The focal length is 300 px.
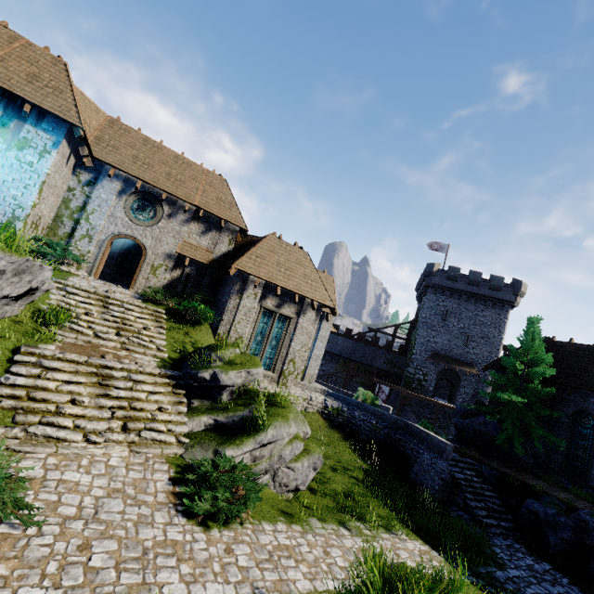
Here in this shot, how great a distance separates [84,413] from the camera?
8.01 meters

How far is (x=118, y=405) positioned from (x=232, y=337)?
764cm

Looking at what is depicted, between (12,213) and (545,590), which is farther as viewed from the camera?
(12,213)

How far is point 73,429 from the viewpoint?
766 centimetres

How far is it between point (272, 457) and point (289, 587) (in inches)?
146

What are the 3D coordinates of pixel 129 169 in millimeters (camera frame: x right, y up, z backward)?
(-9051, 6895, -16047)

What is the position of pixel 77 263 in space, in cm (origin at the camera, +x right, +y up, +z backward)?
(-1033, 159, -1398)

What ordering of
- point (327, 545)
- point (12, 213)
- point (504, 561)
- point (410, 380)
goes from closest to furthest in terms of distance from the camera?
point (327, 545) < point (504, 561) < point (12, 213) < point (410, 380)

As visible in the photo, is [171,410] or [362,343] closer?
[171,410]

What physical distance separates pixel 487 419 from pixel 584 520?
7374mm

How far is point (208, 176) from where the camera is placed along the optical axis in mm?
19484

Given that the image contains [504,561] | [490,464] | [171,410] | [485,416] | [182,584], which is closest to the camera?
[182,584]

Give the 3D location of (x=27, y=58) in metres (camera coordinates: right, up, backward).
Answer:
(-11.51, 10.20, -12.68)

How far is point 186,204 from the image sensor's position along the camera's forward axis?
57.9ft

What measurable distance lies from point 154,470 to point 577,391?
2434 cm

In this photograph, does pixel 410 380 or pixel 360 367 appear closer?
pixel 410 380

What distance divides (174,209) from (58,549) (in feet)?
52.3

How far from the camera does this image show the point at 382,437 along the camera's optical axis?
60.4ft

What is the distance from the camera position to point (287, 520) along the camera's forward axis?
27.5ft

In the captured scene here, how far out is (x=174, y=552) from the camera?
5.79 metres

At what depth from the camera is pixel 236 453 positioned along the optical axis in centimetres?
890

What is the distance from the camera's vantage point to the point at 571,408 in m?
18.9

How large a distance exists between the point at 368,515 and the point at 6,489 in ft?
33.2
